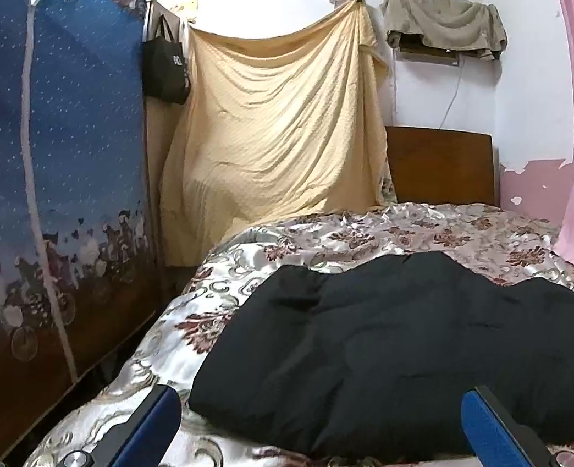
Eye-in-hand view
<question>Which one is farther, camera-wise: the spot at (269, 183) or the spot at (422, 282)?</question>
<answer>spot at (269, 183)</answer>
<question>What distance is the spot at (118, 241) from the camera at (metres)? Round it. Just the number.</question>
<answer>1.1</answer>
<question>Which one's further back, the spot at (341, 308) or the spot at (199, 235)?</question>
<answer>spot at (199, 235)</answer>
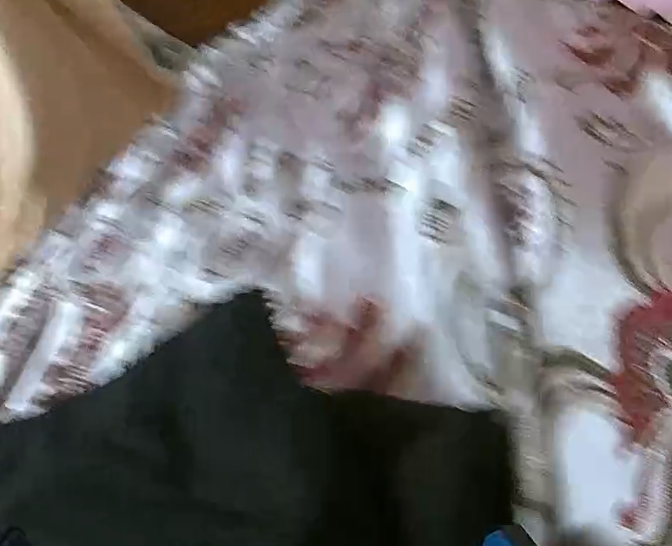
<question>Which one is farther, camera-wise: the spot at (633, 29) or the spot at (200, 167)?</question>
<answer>spot at (200, 167)</answer>
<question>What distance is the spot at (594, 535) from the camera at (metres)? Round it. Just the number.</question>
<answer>0.1</answer>
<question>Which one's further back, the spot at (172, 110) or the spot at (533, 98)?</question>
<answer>spot at (172, 110)</answer>
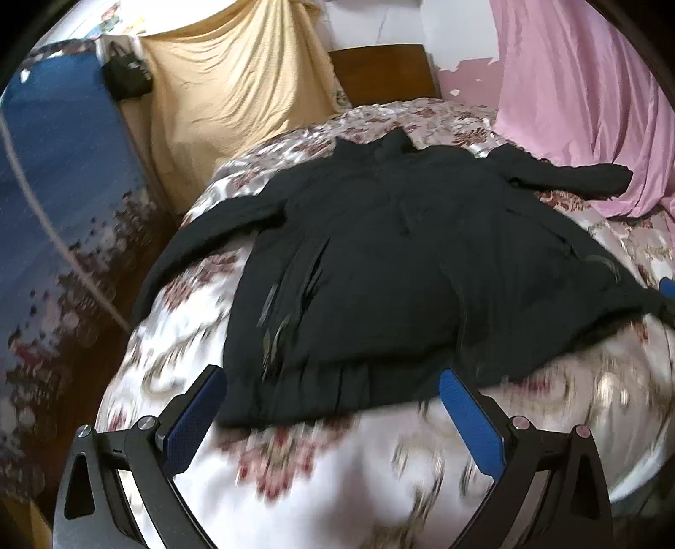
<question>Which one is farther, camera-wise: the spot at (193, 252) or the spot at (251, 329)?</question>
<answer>spot at (193, 252)</answer>
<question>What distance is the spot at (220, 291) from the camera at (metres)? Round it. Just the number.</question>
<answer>0.3</answer>
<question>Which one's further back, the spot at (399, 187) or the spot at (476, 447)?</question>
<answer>spot at (399, 187)</answer>
